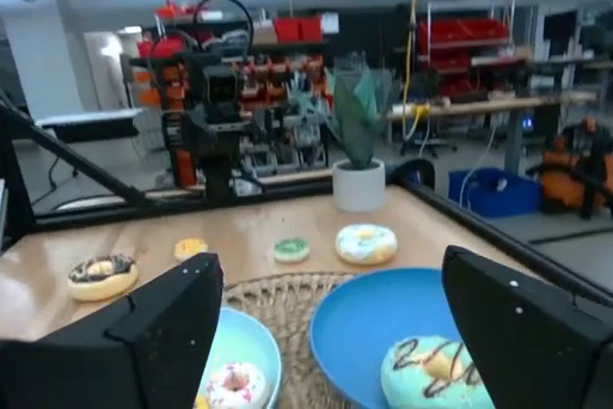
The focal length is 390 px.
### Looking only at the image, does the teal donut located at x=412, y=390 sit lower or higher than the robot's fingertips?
lower

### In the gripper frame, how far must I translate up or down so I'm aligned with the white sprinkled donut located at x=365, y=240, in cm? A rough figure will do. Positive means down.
18

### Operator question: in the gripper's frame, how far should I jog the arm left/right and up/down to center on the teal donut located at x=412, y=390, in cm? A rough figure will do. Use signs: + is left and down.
[-6, 15]

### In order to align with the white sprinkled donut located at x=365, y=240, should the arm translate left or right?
right

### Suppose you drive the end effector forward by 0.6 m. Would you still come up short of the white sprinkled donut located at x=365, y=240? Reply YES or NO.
NO

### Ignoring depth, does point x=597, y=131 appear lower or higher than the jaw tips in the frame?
higher

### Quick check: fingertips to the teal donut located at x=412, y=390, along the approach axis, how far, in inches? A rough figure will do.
4

